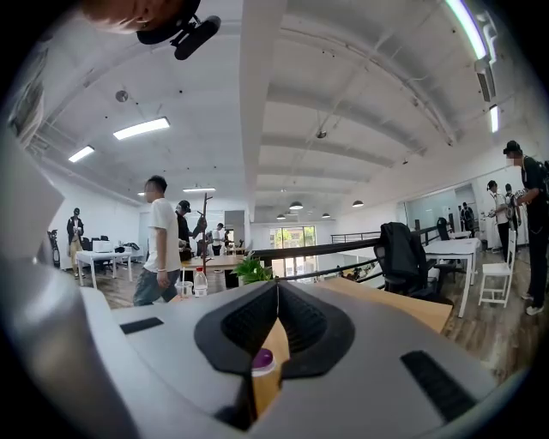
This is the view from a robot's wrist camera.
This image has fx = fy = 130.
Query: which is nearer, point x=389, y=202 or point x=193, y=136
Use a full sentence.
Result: In the comparison between point x=389, y=202 and point x=193, y=136, the closer to the camera is point x=193, y=136.
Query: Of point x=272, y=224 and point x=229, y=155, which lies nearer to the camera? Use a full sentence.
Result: Weighing point x=272, y=224 against point x=229, y=155 for camera distance, the nearer is point x=229, y=155.
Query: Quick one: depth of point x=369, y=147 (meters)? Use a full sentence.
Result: The distance between the lens and point x=369, y=147 is 3.2 m.
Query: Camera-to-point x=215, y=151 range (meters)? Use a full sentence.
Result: Point x=215, y=151 is at a depth of 3.3 m.
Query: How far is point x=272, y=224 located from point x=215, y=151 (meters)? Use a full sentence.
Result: In the real scene, point x=272, y=224 and point x=215, y=151 are separated by 4.1 m, point to point.
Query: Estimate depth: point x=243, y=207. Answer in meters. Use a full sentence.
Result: The depth of point x=243, y=207 is 5.6 m.
